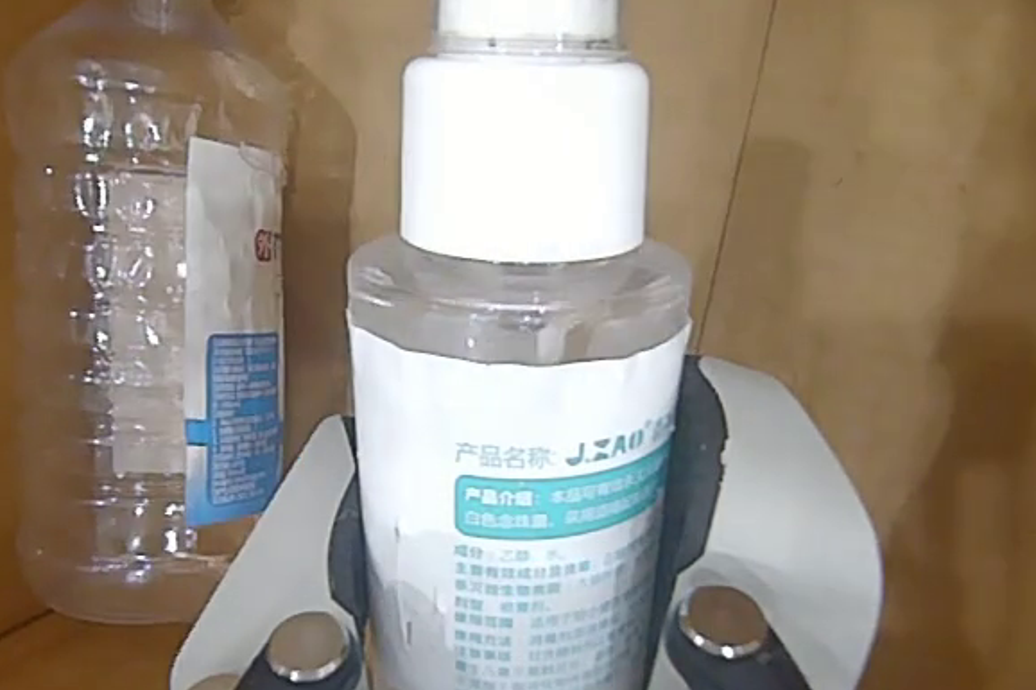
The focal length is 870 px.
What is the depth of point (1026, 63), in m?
0.191
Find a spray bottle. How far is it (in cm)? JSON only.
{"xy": [520, 330], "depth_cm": 8.4}
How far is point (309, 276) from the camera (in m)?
0.243
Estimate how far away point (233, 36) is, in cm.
21.5
